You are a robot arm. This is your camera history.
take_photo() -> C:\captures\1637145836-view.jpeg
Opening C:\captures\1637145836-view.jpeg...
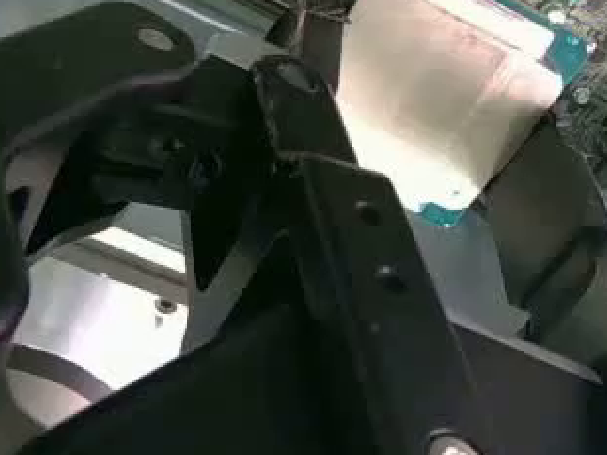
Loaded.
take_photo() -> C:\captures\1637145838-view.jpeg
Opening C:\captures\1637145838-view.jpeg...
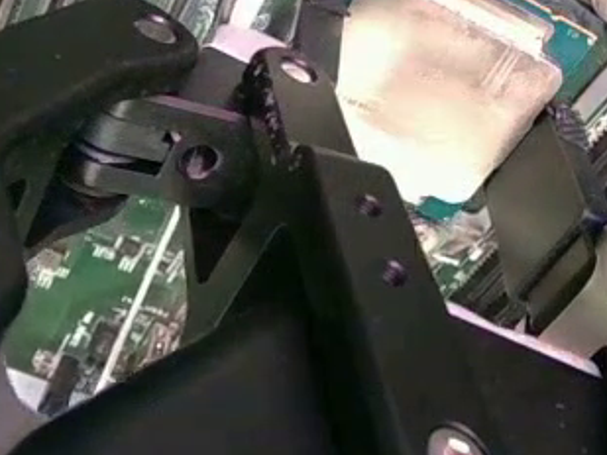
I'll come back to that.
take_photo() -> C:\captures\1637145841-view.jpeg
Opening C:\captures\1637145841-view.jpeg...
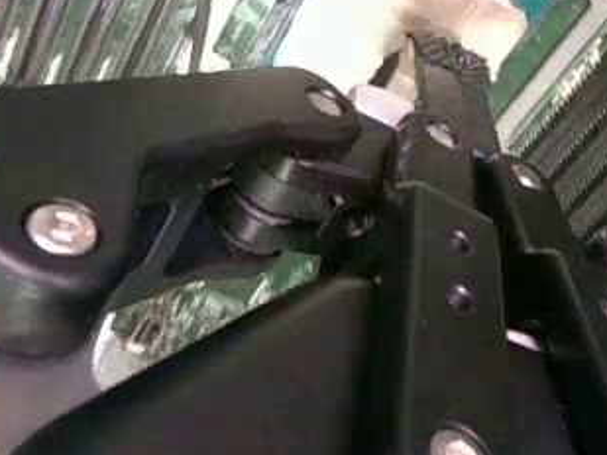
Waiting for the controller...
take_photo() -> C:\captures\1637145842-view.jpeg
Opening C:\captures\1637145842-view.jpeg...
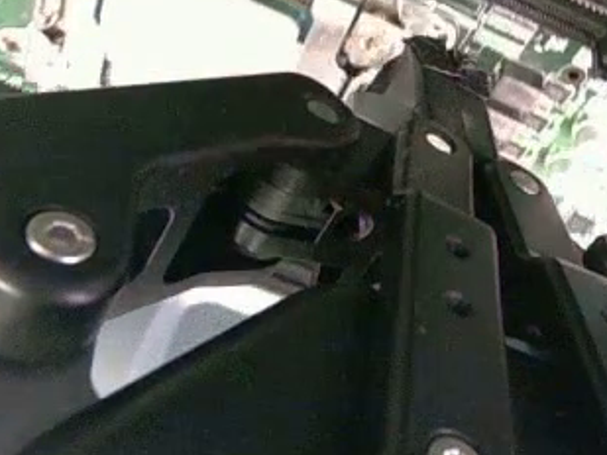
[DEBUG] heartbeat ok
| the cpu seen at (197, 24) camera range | 17.4 centimetres |
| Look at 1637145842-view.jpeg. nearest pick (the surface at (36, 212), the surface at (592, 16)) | the surface at (36, 212) |
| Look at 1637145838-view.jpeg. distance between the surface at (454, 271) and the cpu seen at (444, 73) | 6.7 centimetres |
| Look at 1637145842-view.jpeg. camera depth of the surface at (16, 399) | 7.0 centimetres |
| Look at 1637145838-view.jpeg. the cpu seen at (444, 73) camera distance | 13.9 centimetres |
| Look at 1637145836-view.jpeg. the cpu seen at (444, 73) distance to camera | 13.5 centimetres |
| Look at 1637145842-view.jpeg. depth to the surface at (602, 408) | 7.8 centimetres |
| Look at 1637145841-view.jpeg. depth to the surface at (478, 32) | 15.6 centimetres |
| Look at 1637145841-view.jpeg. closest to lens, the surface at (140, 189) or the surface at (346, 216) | the surface at (140, 189) |
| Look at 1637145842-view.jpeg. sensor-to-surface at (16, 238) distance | 7.1 centimetres |
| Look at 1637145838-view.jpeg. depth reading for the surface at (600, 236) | 12.0 centimetres |
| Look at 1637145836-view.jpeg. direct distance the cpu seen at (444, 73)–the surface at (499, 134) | 1.6 centimetres |
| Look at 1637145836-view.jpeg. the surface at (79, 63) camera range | 9.1 centimetres |
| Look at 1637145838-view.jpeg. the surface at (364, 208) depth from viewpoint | 8.7 centimetres |
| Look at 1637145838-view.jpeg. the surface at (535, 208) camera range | 13.5 centimetres |
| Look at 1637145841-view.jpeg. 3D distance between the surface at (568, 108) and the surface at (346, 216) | 8.5 centimetres |
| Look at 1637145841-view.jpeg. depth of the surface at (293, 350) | 7.6 centimetres |
